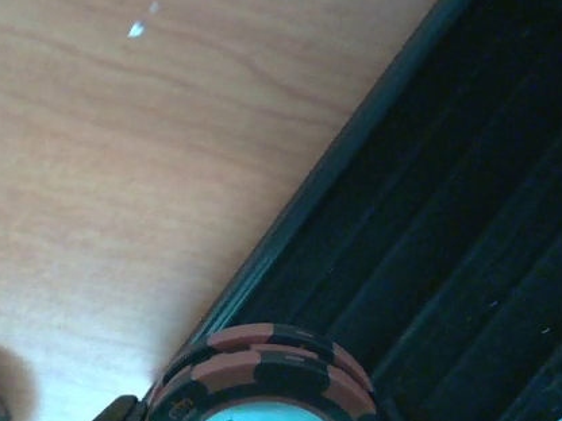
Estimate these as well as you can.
Input: Find the distance between the spot at (304, 146) and the camera. I need it in cm. Answer in JSON.
Output: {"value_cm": 18.1}
Input: distance camera the spot at (349, 294)
I need it in cm. Answer in JSON.
Output: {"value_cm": 18.0}
Input: From the camera's point of view, is the spot at (200, 114) more than 34 cm away? Answer in JSON.
Output: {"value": false}
